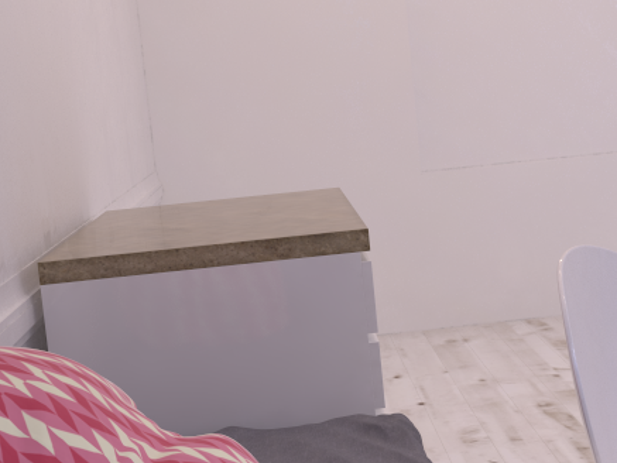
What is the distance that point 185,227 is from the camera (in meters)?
2.85

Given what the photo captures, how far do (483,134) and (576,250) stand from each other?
3.71m

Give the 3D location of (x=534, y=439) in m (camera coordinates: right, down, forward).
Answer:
(0.69, 0.63, 3.80)

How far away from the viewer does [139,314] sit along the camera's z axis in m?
2.49

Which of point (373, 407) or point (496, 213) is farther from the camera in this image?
point (496, 213)

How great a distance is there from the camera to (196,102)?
5.43 meters

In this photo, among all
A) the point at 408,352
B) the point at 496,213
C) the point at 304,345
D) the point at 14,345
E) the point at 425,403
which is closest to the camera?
the point at 14,345

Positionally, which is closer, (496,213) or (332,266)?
(332,266)

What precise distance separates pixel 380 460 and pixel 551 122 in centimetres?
370

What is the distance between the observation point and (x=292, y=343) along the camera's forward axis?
2.51 metres

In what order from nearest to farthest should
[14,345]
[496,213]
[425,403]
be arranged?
[14,345], [425,403], [496,213]

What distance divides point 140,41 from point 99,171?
1.74 m

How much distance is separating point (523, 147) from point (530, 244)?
45cm

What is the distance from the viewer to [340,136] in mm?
5466

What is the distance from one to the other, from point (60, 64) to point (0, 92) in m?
0.76

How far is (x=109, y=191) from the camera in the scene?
12.9 ft

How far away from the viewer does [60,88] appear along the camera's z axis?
321 cm

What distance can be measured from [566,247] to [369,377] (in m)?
3.21

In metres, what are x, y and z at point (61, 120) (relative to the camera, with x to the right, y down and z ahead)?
(-0.62, -0.28, 3.18)

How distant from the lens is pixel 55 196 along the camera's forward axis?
9.83ft

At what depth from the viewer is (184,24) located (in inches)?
212

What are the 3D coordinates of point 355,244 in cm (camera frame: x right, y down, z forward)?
(9, 3, 249)
